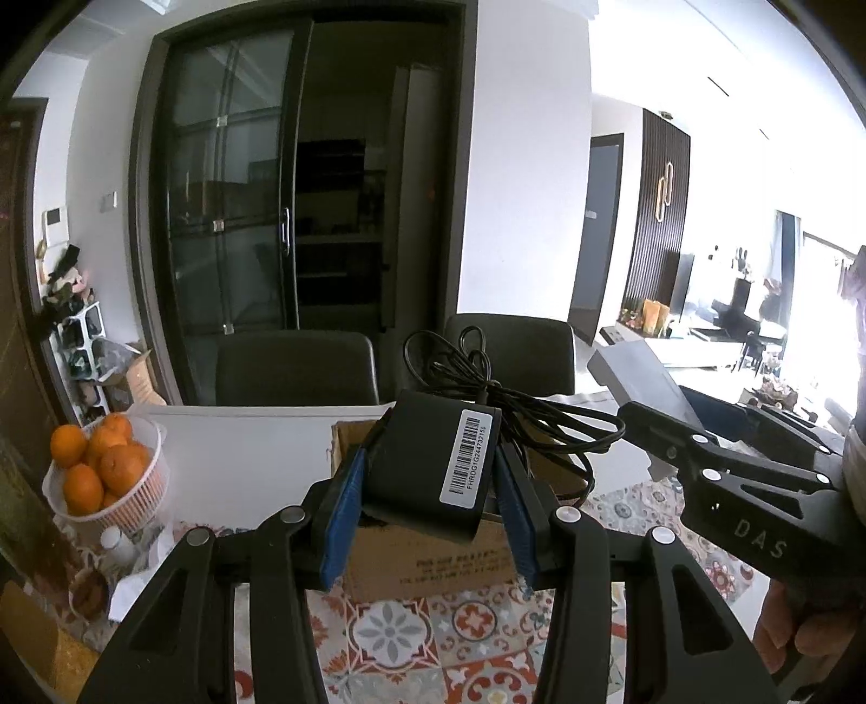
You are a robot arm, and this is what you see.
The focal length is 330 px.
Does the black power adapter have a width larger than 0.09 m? No.
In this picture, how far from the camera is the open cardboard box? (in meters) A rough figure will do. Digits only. 0.26
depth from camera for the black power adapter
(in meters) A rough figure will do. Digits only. 0.11
